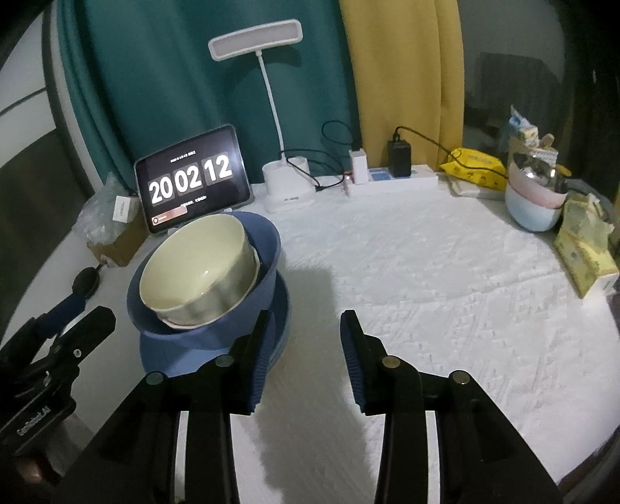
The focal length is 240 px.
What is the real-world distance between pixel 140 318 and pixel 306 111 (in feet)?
1.438

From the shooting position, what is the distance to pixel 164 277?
219mm

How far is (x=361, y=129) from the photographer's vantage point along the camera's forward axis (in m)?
0.417

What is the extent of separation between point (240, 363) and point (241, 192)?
42.8 cm

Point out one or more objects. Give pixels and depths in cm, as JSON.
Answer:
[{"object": "blue plate", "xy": [283, 310], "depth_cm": 22.3}, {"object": "power strip", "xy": [391, 180], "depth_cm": 41.2}, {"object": "blue bowl", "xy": [267, 240], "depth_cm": 21.9}, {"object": "cream bowl", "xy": [194, 268], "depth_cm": 24.6}, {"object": "white desk lamp", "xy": [289, 190], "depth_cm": 45.2}, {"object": "tablet clock", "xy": [190, 182], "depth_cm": 43.7}]

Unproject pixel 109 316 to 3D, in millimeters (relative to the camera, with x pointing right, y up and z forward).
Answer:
(-123, -39, 107)

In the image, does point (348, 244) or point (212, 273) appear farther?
point (348, 244)

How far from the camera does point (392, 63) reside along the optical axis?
0.295 meters

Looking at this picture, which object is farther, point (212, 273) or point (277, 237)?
point (212, 273)

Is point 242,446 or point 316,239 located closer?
point 242,446

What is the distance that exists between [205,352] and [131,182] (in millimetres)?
557

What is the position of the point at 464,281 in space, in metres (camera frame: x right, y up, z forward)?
(0.194, -0.035, 0.248)

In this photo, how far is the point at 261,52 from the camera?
0.305 m

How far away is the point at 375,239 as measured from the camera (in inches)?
13.30

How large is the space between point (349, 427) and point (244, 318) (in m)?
0.131

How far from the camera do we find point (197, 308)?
0.521ft

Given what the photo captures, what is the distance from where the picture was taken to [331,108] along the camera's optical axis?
417mm

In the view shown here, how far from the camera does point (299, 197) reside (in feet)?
1.467
